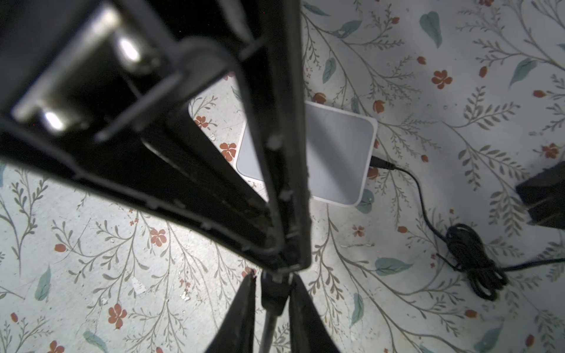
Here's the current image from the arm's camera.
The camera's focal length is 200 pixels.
Suppose the bundled power lead at (x=474, y=259) gets nudged to the left in the picture; would it end up more centred?
Yes.
Turn the picture a quarter turn clockwise: would the bundled power lead at (x=474, y=259) be below or above the black plug at (x=275, y=293)?
Below.
